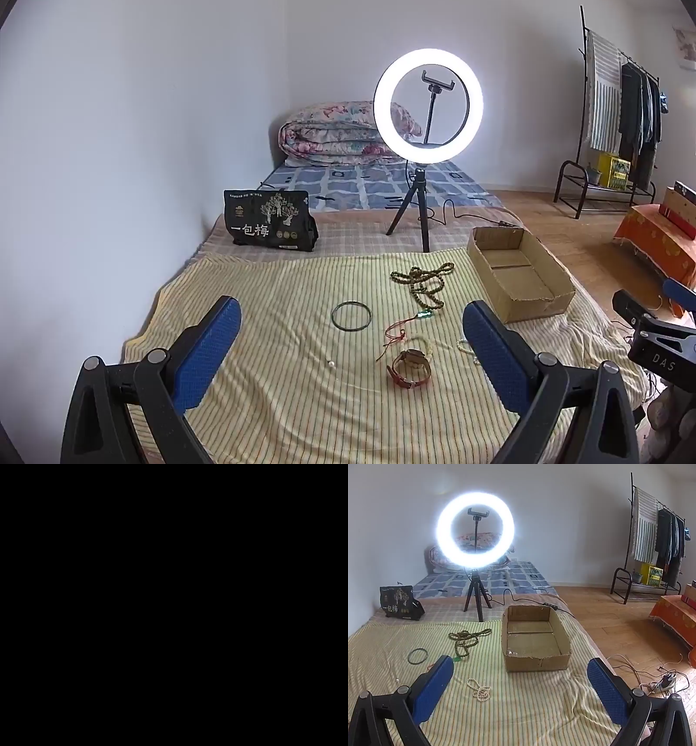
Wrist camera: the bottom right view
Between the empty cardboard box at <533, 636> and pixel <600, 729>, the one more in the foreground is pixel <600, 729>.
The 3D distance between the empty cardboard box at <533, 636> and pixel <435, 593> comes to 690 millimeters.
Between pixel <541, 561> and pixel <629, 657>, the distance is 1439 millimeters.
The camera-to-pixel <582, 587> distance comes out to 2046 millimeters.
